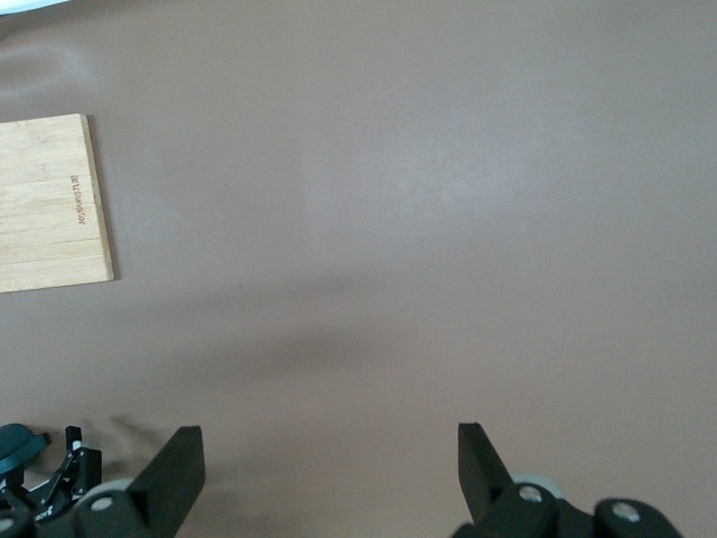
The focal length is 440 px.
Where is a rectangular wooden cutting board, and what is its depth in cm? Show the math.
Position in the image: (53, 234)
Edges: (37, 118), (57, 285)
Apparent size = sqrt((57 - 37)^2 + (285 - 118)^2) = 168 px
True size: about 23.6 cm
Distance from the camera = focal length * true size / apparent size = 440 * 23.6 / 168 = 61.8 cm
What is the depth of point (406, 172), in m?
0.602
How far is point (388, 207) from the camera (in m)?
0.608
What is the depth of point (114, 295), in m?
0.641
